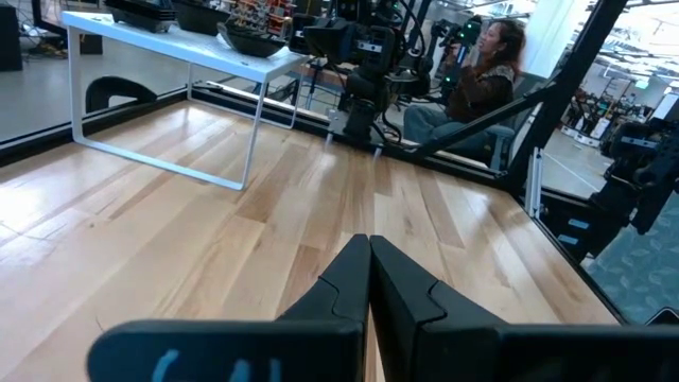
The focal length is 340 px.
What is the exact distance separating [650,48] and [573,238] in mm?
3349

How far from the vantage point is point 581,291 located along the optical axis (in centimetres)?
46.2

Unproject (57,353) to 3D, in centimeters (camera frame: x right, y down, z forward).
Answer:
(-17.8, 10.0, 21.4)

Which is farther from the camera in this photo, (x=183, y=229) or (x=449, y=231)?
(x=449, y=231)

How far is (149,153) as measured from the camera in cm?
47.0

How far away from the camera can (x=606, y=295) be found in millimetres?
462

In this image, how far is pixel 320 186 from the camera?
1.732 feet

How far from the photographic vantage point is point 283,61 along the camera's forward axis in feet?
1.55

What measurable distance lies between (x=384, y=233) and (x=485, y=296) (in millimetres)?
140

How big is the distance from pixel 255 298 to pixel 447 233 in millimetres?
309

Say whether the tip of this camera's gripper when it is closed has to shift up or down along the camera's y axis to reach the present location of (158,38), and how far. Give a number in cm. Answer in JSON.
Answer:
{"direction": "up", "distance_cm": 19.3}

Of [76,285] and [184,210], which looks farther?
[184,210]

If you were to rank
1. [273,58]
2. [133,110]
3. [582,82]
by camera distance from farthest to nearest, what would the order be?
[582,82]
[133,110]
[273,58]

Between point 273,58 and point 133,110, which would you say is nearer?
point 273,58

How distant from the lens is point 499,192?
2.427 feet

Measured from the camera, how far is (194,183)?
433mm

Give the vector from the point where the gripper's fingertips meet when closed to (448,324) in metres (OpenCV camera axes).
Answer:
(0.008, 0.003, -0.053)

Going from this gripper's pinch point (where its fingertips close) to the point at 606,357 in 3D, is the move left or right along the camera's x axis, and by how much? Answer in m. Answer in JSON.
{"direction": "right", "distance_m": 0.018}

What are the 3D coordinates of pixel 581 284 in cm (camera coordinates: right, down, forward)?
(33.7, 12.7, 47.7)

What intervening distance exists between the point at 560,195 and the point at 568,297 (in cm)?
40.5

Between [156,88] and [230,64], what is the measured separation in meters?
0.36

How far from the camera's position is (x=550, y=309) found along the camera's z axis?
40.4 centimetres

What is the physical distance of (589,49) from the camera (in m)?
0.63

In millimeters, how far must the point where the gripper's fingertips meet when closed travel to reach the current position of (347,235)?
318

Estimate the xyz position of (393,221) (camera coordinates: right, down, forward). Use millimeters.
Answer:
(73, 39, 490)

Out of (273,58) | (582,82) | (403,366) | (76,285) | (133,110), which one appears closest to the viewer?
(403,366)

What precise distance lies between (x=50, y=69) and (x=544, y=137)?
3.82 meters
